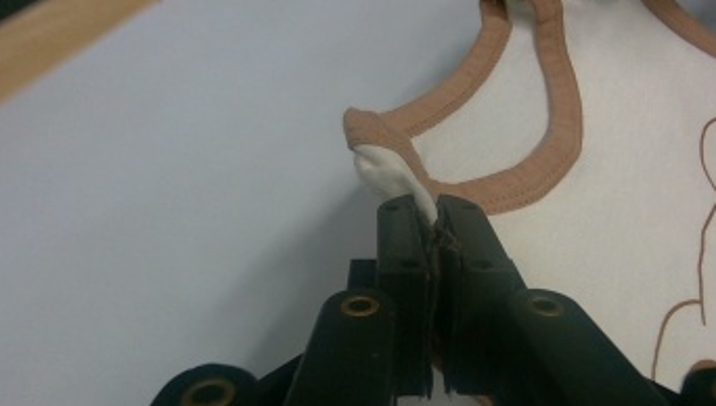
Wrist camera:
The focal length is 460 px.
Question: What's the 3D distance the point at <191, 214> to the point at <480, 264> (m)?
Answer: 0.16

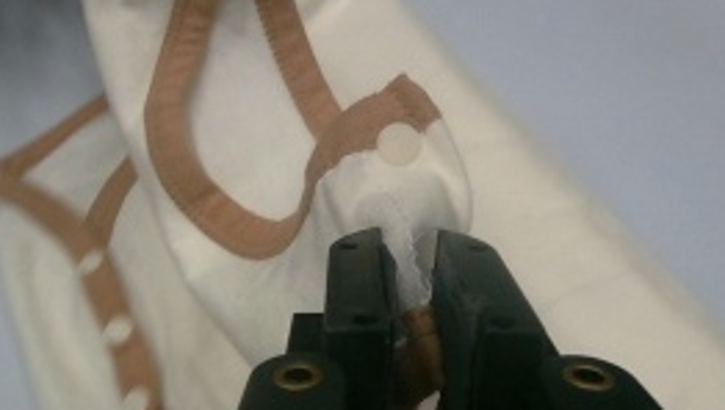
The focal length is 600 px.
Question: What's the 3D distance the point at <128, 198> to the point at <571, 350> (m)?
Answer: 0.17

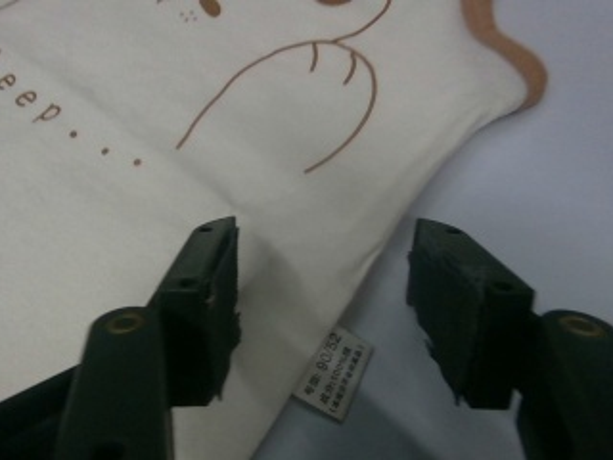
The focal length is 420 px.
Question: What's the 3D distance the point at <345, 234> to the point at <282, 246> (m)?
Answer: 0.02

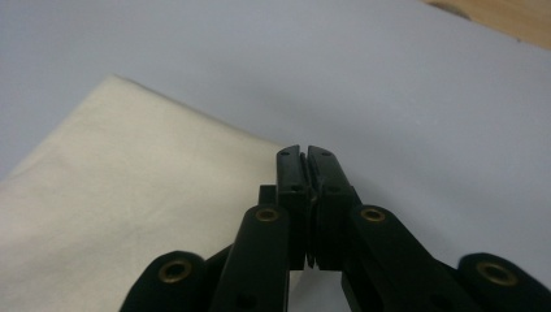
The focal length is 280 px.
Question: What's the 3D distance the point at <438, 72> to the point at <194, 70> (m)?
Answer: 0.15

